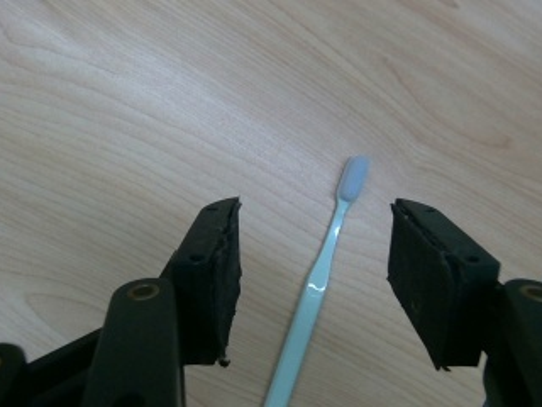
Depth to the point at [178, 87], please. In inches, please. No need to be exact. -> 8 inches.
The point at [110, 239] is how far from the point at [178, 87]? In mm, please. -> 95 millimetres.
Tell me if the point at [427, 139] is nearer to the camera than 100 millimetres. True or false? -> False.
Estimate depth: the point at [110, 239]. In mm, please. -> 209 millimetres.
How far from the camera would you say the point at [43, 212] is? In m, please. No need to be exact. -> 0.21 metres.
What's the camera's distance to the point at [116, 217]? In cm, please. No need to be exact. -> 21 centimetres.
